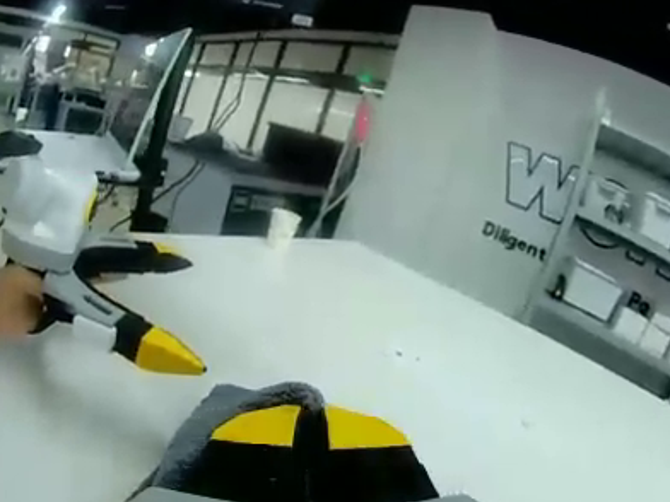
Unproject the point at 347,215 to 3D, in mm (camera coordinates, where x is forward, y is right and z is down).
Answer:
(2966, 108, -287)

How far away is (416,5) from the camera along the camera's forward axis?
8.308ft

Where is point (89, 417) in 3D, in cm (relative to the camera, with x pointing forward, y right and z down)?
(21.2, -18.8, 13.4)

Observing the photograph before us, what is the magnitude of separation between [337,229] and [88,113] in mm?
3843

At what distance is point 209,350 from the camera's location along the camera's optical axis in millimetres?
371

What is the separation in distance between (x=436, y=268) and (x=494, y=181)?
810mm

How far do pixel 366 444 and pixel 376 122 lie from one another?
294.5 centimetres

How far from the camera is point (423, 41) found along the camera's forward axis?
256.2 cm

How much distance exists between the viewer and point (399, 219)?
2818 mm

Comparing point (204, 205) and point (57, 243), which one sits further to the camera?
point (204, 205)

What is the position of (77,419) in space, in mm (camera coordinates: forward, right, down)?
(204, -195, 134)

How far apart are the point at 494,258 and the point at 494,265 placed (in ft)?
0.166

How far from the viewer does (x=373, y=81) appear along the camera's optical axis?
3471 mm

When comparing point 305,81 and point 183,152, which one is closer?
point 183,152

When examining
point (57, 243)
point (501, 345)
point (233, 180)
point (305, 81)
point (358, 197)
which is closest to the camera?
point (57, 243)

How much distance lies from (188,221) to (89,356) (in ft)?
7.209

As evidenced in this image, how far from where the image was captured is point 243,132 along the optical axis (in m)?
4.406

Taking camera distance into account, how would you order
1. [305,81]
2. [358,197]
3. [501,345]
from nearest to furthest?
[501,345] → [358,197] → [305,81]

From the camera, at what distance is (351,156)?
8.990ft

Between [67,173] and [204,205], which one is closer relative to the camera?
[67,173]

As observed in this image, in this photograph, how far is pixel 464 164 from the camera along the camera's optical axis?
259.0 centimetres

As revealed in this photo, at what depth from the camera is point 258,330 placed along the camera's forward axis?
45.6 centimetres

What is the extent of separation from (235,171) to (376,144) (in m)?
1.237
